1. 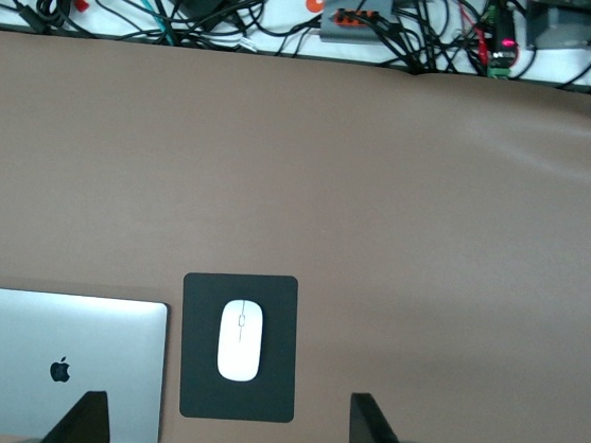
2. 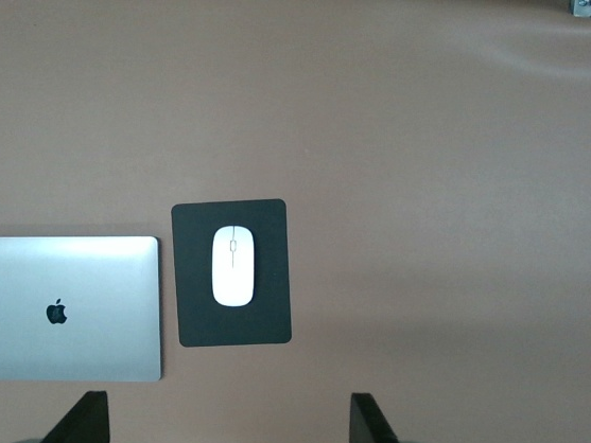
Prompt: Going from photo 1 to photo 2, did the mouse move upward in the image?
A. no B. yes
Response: B

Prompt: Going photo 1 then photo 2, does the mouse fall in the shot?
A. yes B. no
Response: B

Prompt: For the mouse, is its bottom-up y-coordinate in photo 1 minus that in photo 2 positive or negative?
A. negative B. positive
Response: A

